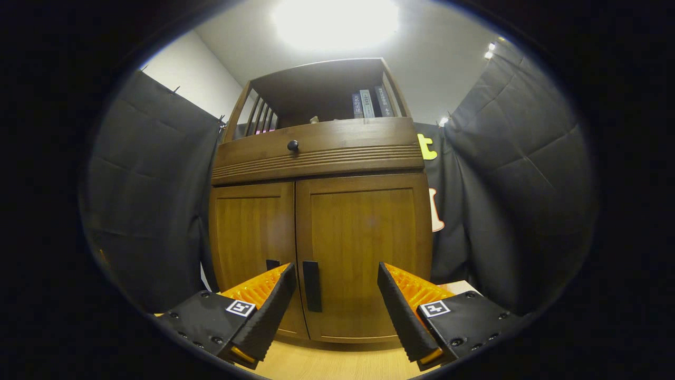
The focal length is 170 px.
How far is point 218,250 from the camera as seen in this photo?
342 millimetres

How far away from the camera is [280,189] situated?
35.2 cm

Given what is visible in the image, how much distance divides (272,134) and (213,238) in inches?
13.79

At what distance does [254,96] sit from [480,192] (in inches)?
52.13

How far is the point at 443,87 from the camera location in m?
1.045

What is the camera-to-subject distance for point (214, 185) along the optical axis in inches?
14.91

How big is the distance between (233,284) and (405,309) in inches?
17.72

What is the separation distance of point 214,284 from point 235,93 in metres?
1.966

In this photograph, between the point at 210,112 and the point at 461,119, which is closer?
the point at 461,119

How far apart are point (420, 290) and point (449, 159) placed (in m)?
1.211

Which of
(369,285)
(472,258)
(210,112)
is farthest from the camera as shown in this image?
(210,112)

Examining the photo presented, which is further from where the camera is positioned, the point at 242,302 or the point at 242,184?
the point at 242,184

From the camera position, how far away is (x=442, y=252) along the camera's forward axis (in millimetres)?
839

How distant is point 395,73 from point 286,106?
1089mm

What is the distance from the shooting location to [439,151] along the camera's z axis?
3.456ft

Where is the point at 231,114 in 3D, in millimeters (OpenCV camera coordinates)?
(-387, -324, 459)

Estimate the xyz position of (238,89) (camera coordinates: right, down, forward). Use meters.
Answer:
(-1.097, -1.288, 1.271)

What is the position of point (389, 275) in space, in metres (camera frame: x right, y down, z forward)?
(0.042, 0.076, 0.121)

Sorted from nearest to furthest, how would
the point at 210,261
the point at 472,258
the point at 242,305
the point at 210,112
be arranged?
the point at 242,305
the point at 472,258
the point at 210,261
the point at 210,112

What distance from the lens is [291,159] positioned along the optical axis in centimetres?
35.9

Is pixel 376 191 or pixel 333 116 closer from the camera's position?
pixel 376 191

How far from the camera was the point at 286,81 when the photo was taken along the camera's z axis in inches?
22.19

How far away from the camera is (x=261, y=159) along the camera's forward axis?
1.215 feet
